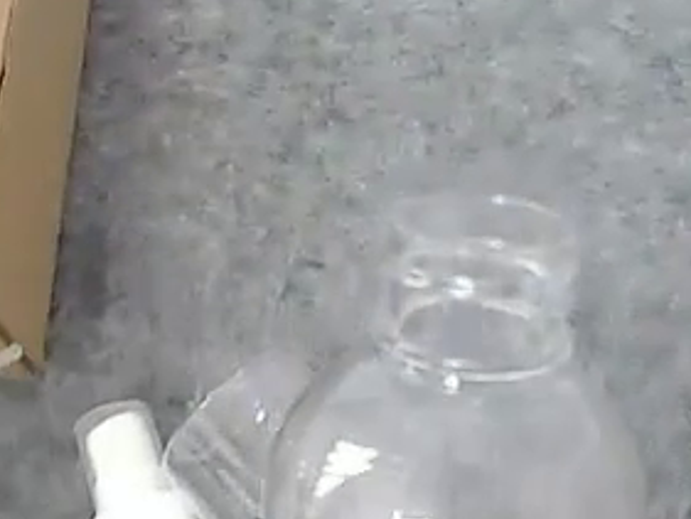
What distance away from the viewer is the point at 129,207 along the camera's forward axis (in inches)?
12.29

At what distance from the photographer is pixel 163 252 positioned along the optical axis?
305 mm

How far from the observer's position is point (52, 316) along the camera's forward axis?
0.974 feet

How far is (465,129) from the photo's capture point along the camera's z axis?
0.32 m

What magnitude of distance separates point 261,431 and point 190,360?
0.03 m

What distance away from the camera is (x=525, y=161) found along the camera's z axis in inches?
12.46

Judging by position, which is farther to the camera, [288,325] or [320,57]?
[320,57]

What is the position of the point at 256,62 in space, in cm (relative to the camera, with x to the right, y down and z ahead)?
(-2.5, -5.6, 33.4)

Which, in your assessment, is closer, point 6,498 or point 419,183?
point 6,498

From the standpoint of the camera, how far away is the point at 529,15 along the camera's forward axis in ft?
1.12

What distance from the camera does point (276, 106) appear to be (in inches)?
12.86

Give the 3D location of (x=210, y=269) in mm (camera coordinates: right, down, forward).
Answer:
(-36, 3, 302)

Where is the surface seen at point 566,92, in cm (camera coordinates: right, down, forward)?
(6.5, -4.9, 32.8)

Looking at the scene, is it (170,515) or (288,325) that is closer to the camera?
(170,515)

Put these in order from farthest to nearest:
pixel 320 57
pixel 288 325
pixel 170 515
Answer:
pixel 320 57
pixel 288 325
pixel 170 515

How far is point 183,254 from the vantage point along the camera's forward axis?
1.000ft

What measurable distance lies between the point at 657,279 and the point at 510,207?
0.04 m

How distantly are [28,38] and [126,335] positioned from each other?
0.08 metres

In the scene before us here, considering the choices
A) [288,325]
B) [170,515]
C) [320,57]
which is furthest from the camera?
[320,57]

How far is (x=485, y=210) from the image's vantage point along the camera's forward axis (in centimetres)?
30.9

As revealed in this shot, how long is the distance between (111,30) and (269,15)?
0.149ft

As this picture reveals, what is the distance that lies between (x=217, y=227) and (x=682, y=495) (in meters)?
0.14

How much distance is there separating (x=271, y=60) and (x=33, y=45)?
7.0cm
